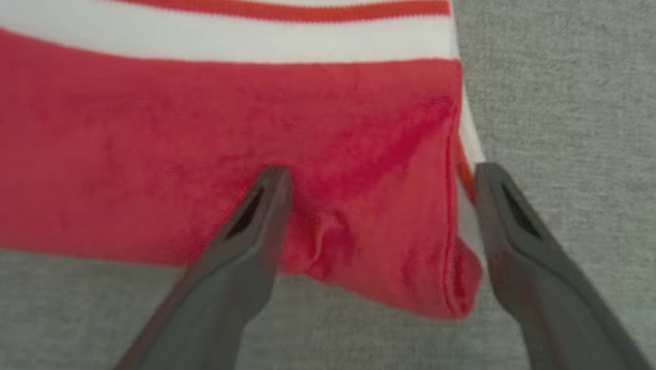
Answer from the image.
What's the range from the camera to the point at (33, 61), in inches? The point at (33, 61) sits about 3.9 in away.
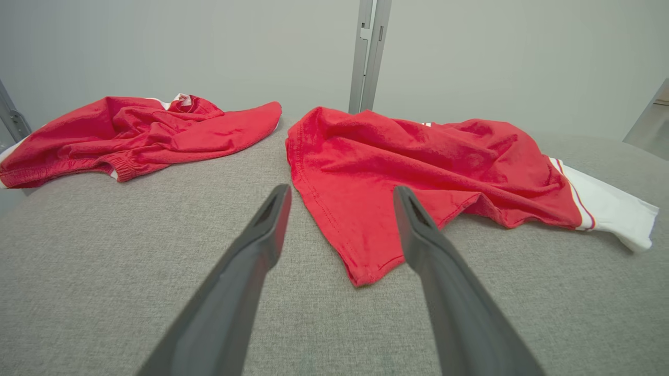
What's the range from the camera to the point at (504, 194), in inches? The point at (504, 194) sits about 10.2 in away.
